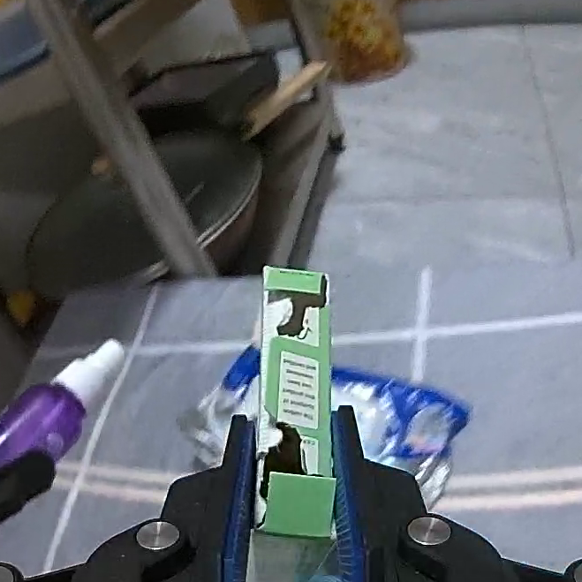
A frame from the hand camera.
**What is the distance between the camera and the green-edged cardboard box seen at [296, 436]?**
About 108 mm.

